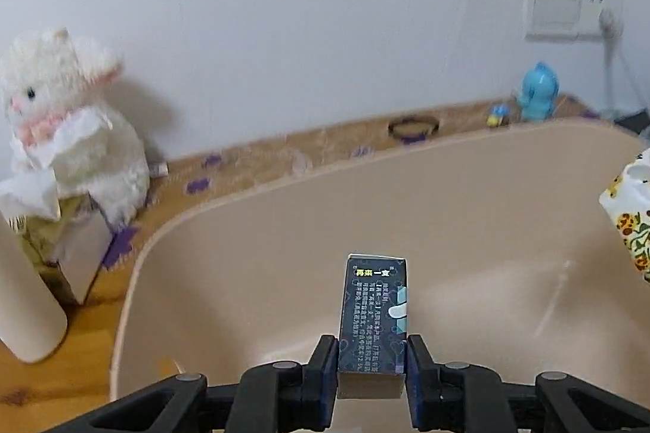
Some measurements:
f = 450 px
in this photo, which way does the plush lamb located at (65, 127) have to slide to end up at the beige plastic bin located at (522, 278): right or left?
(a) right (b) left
(a) right
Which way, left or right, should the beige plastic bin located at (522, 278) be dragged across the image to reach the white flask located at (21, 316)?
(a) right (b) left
(b) left
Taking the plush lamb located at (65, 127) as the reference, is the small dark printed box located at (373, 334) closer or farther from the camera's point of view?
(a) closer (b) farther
(a) closer
